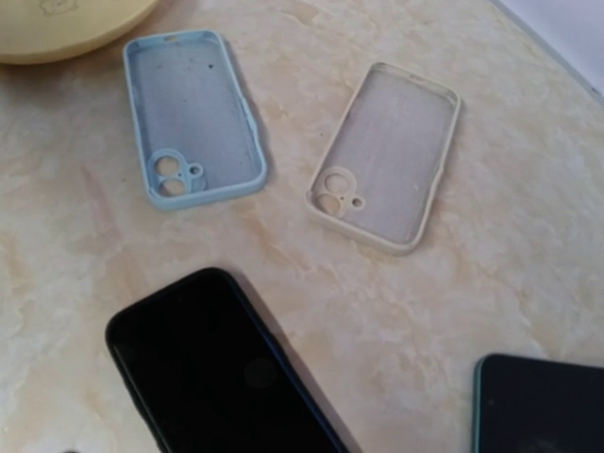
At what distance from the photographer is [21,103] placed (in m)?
0.316

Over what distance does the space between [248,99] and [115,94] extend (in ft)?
0.316

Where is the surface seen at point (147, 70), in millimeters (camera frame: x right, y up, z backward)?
(-110, 116, -338)

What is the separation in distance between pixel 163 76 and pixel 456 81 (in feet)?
0.748

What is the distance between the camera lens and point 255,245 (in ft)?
0.919

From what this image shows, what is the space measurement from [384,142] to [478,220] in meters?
0.083

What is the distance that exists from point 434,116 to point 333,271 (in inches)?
5.88

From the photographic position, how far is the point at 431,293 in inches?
10.87

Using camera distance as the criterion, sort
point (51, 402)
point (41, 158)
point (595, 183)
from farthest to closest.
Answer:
point (595, 183), point (41, 158), point (51, 402)

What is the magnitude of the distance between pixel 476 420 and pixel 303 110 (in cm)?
22.8

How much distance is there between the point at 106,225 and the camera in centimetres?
27.7

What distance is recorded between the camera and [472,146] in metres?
0.336

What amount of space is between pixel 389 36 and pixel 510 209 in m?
0.181

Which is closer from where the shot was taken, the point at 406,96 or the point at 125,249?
the point at 125,249

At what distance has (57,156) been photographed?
297 millimetres

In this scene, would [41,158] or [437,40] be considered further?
[437,40]

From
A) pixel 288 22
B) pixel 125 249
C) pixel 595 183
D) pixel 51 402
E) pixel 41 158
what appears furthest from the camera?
pixel 288 22

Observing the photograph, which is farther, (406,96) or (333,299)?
(406,96)

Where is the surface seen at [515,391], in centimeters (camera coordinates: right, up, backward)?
(11.9, -8.9, -24.1)

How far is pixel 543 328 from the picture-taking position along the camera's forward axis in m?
0.271

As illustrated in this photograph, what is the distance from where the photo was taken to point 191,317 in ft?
0.803

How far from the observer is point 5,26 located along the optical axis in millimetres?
347

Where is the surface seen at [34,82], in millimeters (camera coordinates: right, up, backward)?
(-198, 109, -327)
